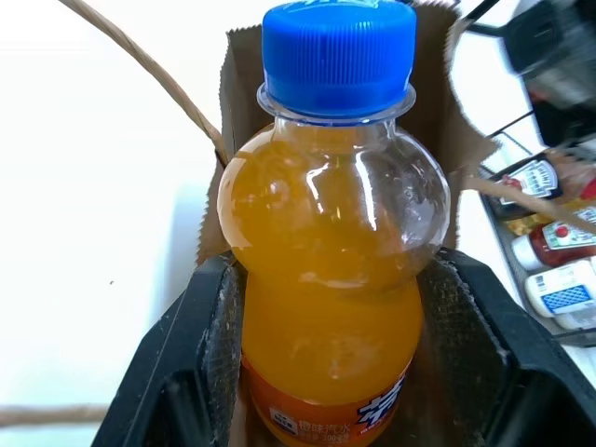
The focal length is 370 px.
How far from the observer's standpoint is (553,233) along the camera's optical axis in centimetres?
47.7

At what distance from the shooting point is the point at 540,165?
1.538 feet

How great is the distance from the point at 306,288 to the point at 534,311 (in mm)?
495

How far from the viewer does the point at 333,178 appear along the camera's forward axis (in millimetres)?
75

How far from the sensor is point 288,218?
0.077 meters

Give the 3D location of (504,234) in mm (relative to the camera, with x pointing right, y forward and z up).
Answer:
(292, 510, -14)

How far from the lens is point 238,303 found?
0.293ft

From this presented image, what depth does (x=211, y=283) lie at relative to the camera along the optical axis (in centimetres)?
7.8

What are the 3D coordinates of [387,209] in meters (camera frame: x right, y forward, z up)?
(0.019, 0.076, 0.003)

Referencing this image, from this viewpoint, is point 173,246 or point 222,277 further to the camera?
point 173,246

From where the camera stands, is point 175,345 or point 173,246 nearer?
point 175,345

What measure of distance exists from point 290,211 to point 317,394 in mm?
54

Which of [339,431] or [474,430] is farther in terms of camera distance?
[339,431]

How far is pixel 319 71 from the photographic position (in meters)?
0.062

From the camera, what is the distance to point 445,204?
0.278 feet

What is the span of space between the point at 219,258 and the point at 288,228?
23mm

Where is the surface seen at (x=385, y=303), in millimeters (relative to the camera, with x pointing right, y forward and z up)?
(22, 88, -19)

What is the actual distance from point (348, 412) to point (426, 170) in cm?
7.0

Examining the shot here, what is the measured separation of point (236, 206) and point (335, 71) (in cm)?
3.7

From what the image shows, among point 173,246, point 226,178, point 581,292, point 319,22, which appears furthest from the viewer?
point 581,292

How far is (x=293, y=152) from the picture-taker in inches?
3.07

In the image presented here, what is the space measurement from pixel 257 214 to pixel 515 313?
0.175ft

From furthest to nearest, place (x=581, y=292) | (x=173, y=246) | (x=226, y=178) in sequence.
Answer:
(x=581, y=292) > (x=173, y=246) > (x=226, y=178)
